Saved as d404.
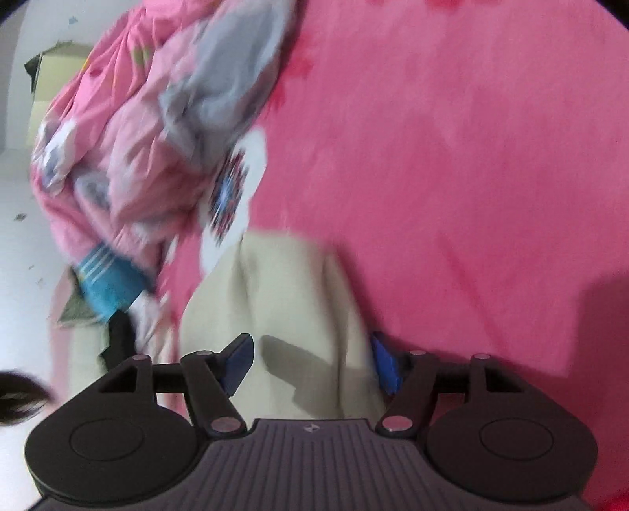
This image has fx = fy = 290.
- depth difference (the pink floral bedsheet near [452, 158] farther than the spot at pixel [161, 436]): 86 mm
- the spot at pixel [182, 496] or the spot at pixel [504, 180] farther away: The spot at pixel [504, 180]
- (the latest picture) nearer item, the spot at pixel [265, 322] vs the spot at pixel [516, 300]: The spot at pixel [516, 300]
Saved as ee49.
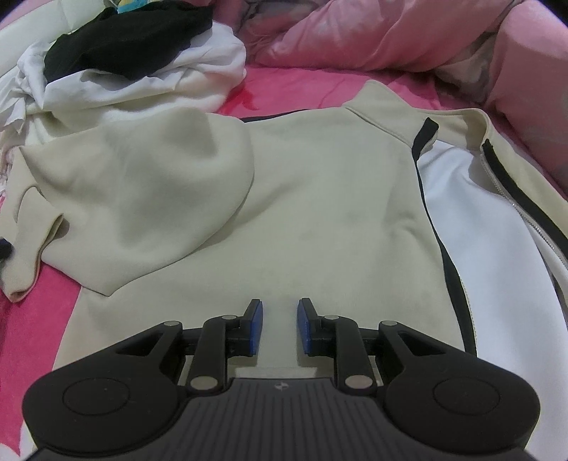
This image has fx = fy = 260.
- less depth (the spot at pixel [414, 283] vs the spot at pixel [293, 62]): The spot at pixel [414, 283]
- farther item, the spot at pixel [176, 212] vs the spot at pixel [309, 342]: The spot at pixel [176, 212]
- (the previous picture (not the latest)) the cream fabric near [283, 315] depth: 142 mm
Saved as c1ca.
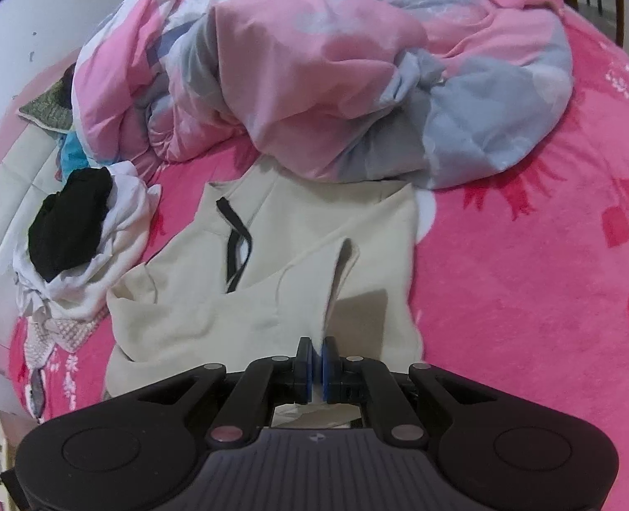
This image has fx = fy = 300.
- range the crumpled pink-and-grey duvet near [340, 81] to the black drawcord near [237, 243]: 235 mm
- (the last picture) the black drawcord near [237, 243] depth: 379 mm
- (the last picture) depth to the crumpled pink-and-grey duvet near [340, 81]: 216 mm
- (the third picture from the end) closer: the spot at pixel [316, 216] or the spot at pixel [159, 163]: The spot at pixel [316, 216]
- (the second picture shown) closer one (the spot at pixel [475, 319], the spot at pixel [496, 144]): The spot at pixel [475, 319]
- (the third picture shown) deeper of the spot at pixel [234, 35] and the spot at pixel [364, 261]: The spot at pixel [364, 261]
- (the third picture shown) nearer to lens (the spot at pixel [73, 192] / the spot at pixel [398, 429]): The spot at pixel [398, 429]
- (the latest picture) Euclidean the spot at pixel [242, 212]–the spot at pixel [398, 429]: 357 mm
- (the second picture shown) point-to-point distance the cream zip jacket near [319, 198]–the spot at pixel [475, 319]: 135 mm
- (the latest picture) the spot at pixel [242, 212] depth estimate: 382 mm
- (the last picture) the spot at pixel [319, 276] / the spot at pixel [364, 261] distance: 129 mm
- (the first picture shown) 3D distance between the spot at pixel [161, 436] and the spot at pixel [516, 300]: 133 mm
